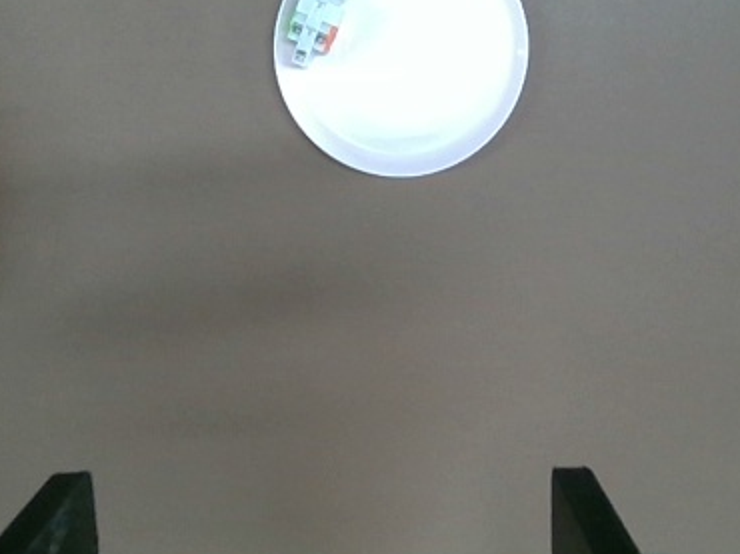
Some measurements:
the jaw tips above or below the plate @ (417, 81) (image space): below
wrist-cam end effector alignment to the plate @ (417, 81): right by 4.7 centimeters, up by 10.2 centimeters
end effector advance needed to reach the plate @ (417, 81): 43.2 centimeters
